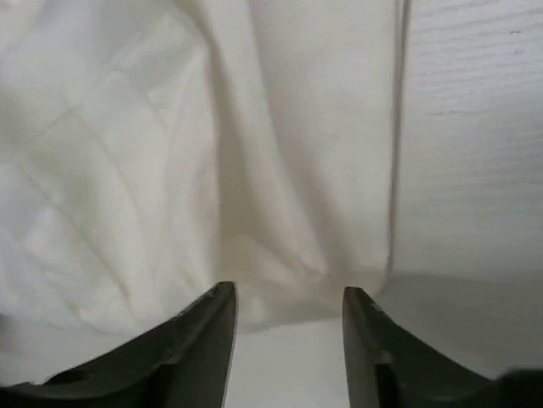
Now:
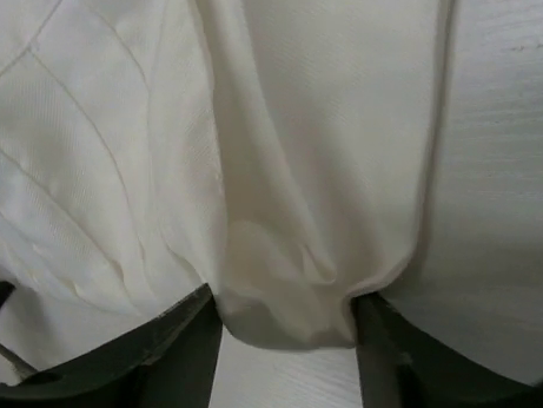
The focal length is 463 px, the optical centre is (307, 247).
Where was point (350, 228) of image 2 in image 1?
[332, 239]
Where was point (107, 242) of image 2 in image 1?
[117, 269]
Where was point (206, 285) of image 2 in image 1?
[223, 288]
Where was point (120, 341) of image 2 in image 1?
on the gripper
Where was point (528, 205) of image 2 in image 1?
[455, 214]
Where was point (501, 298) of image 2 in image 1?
[443, 283]
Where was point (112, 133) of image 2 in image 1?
[130, 177]
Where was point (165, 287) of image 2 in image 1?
[172, 304]
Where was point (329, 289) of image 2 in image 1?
[317, 287]
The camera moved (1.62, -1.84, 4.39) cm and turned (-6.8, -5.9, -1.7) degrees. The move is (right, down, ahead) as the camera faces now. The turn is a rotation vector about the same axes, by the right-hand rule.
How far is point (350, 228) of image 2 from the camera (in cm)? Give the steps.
In image 1: (332, 239)
Lens distortion: small
Corrected for the turn = (332, 239) rotated by (6.8, 5.9, 1.7) degrees = (382, 185)
Parallax in y = 185 - 228 = -43 px
Pixels from centre = 185 - 247 = -62 px
Depth = (focal length · move down - pixels from centre · move ahead) / parallax = (463 · (-1.84) - (-62) · 4.39) / (-43) = (-851.92 - (-272.18)) / (-43) = -579.74 / (-43) = 13.5 cm
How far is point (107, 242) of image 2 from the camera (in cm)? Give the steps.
In image 1: (117, 269)
Lens distortion: small
Corrected for the turn = (117, 269) rotated by (6.8, 5.9, 1.7) degrees = (171, 209)
Parallax in x = 171 - 107 = 64 px
Pixels from centre = 171 - 307 = -136 px
Depth = (focal length · move right - pixels from centre · move ahead) / parallax = (463 · 1.62 - (-136) · 4.39) / 64 = (750.06 - (-597.04)) / 64 = 1347.1 / 64 = 21.0 cm
